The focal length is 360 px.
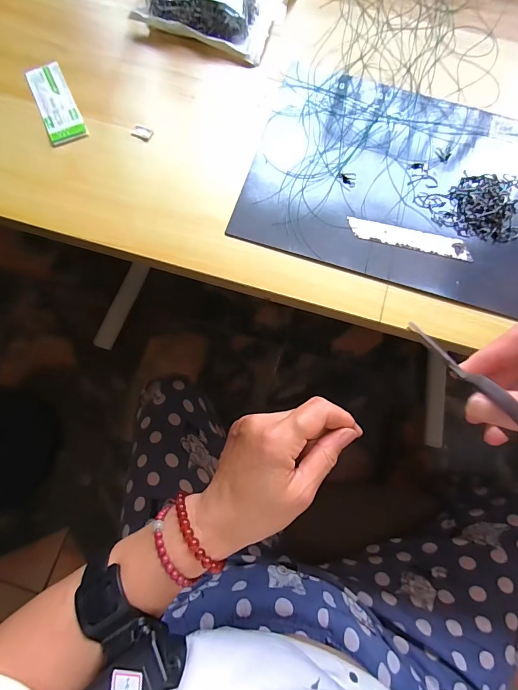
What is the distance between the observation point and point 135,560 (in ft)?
0.866

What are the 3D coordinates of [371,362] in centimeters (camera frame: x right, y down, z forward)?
(33.2, 5.1, 105.8)

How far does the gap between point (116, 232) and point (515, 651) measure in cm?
64.8

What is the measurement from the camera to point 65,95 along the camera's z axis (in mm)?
326

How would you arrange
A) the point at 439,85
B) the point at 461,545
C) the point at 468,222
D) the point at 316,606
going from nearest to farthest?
the point at 468,222
the point at 439,85
the point at 316,606
the point at 461,545

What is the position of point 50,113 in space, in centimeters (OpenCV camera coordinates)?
(-18.4, -20.5, 31.7)

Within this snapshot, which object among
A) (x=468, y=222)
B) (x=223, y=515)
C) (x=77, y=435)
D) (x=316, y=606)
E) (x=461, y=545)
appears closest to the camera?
(x=223, y=515)

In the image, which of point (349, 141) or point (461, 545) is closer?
point (349, 141)

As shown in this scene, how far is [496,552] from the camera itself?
19.15 inches

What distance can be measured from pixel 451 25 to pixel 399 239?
267mm

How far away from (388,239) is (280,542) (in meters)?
0.454

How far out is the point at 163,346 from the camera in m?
1.099

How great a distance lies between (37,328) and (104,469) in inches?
19.03

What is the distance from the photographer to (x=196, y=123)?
32.3 centimetres

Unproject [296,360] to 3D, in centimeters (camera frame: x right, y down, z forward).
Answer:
(11.7, 4.8, 111.7)

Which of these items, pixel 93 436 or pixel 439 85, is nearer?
pixel 439 85

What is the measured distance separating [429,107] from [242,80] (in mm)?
177

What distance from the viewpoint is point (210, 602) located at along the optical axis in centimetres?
40.1

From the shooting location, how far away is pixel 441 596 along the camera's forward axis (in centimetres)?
45.8

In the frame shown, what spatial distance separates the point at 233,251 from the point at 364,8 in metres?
0.315

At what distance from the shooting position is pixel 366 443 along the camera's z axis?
3.519ft

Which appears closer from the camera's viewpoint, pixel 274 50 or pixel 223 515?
pixel 223 515

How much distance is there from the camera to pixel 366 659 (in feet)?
1.209
